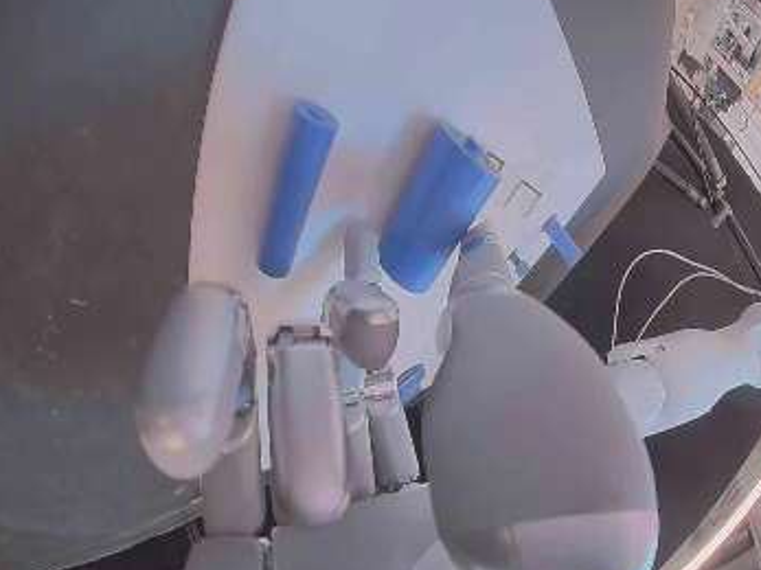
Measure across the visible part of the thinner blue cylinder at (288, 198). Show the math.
Actual size ≈ 4.9 cm
Opposite edges: (265, 271), (319, 107)
Size in the image = sqrt((319 - 265)^2 + (271 - 107)^2) = 173 px
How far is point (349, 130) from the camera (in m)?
0.096
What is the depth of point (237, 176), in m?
0.079
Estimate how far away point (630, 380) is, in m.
0.337
